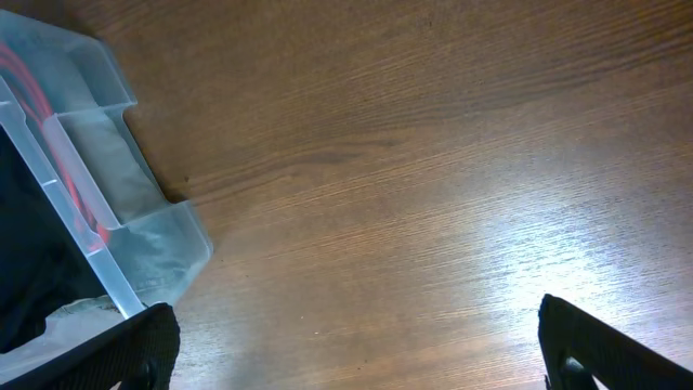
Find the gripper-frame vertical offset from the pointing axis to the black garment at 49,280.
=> down by 13.0 cm
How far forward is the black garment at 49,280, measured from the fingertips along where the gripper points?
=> 17.9 cm
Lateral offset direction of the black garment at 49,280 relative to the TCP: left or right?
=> left
